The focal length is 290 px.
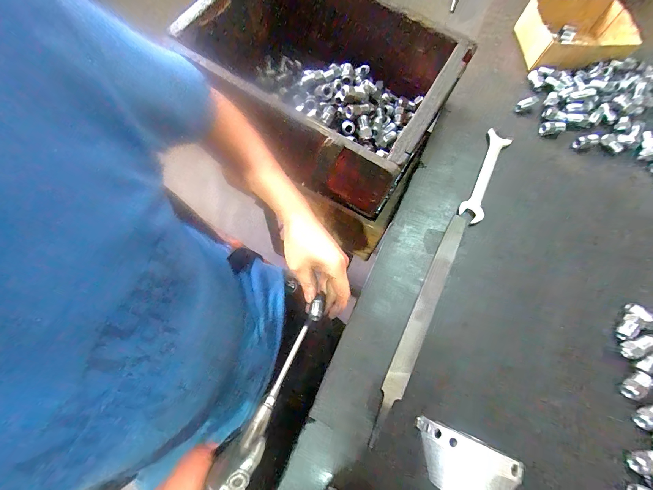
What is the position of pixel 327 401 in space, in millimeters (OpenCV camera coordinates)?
(1, 176, 327)

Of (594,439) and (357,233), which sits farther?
(357,233)

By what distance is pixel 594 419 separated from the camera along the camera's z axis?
326 mm

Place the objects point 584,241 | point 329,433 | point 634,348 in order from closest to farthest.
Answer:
point 329,433, point 634,348, point 584,241

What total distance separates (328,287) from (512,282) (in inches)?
9.64

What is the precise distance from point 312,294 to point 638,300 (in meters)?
0.414

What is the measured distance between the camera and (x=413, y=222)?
0.406 metres

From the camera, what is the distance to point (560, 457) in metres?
0.305

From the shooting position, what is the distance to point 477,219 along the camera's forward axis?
408 mm

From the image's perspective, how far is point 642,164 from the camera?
450mm

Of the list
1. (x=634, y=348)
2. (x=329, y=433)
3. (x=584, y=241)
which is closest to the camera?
(x=329, y=433)

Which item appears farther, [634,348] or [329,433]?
[634,348]

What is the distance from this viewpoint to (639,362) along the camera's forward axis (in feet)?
1.124

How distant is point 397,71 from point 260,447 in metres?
0.585

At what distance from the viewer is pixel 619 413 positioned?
328mm

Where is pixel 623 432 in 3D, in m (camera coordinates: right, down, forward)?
(0.330, 0.208, 0.322)

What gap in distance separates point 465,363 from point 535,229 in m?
0.215

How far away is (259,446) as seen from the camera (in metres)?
0.234

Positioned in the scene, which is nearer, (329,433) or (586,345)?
(329,433)

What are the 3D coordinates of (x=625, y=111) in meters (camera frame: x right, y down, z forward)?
(0.485, -0.217, 0.472)

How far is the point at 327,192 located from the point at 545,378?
0.377 metres

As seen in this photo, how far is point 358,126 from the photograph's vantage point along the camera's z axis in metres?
0.413

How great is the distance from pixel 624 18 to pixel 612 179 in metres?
0.322
